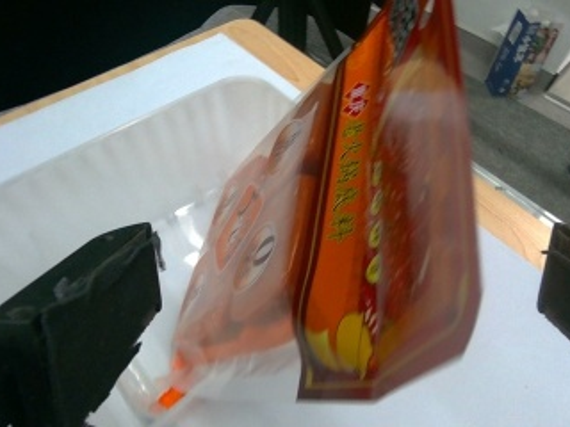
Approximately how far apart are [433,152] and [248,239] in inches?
4.46

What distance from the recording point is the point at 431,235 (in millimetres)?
98

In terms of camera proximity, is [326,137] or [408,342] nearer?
[408,342]

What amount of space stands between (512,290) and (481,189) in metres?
0.110

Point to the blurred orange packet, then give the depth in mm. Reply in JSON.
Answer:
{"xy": [357, 232], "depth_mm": 127}

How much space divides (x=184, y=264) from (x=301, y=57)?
0.290 metres

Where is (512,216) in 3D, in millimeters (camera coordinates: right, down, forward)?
(203, 2, 331)

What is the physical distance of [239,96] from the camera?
0.914 ft

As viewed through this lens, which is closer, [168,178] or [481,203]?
[168,178]

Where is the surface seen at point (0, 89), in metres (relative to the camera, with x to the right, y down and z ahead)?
(-0.740, -0.324, 1.065)

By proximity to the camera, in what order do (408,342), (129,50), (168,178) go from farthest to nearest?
(129,50), (168,178), (408,342)

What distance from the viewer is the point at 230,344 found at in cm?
19.2

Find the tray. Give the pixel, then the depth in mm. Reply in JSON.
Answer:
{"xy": [161, 152], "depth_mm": 271}

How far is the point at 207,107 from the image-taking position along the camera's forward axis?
27.4cm

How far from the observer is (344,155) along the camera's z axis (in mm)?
156

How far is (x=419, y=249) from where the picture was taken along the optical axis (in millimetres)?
99

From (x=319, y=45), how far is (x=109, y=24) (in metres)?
0.737

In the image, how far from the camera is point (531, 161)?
116.2 cm

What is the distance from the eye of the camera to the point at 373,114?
0.148 metres
